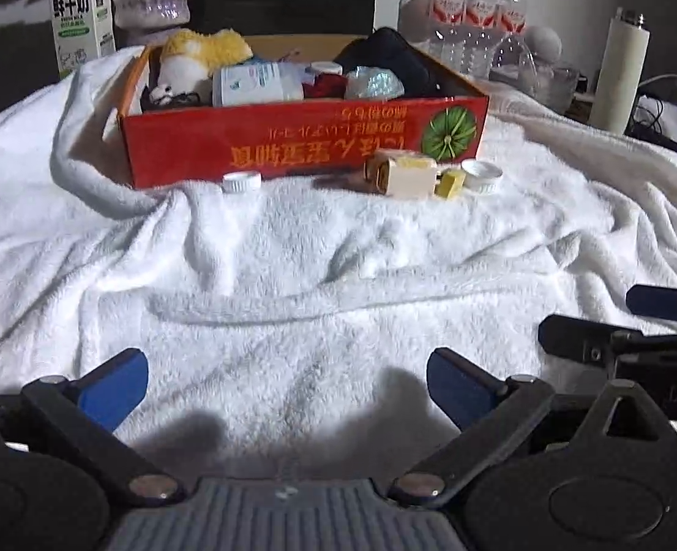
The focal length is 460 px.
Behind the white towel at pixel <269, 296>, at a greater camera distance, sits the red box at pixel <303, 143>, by 8.2 cm.
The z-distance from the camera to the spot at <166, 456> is 18.9 cm.
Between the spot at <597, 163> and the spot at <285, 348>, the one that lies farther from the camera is the spot at <597, 163>.
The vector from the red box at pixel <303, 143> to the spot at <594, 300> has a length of 25.4 cm.
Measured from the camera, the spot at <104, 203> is 32.3 cm away.
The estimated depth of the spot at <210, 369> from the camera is 23.1 cm.
